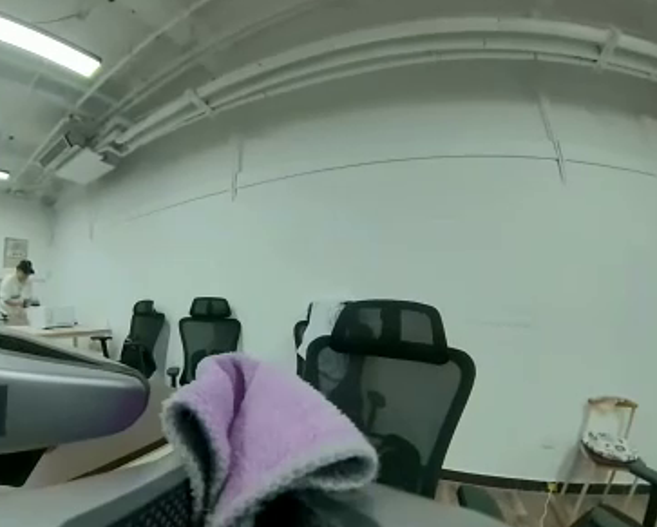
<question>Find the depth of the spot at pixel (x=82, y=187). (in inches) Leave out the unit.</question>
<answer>124.7</answer>
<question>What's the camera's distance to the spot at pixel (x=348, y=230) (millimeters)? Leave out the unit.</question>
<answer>2020</answer>
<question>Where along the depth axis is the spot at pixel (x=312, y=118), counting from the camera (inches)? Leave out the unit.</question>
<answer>89.1</answer>
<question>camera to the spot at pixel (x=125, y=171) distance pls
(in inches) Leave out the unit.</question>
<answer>112.2</answer>
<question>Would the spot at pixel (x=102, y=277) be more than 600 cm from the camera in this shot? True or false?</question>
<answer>False.</answer>
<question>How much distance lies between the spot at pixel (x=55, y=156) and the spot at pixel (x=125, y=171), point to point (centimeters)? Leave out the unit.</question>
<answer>90.2</answer>
